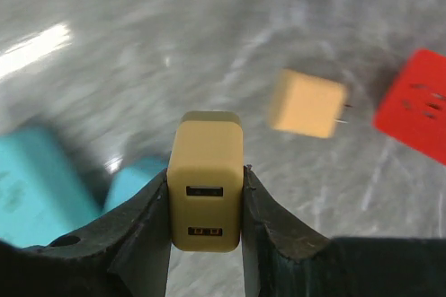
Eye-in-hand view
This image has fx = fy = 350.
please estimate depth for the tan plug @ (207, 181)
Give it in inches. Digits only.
4.9
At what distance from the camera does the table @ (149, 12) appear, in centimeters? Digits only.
23.3
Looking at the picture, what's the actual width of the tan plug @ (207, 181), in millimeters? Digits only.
26
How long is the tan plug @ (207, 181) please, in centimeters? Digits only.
5.6
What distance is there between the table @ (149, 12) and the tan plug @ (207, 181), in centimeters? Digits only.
15.3
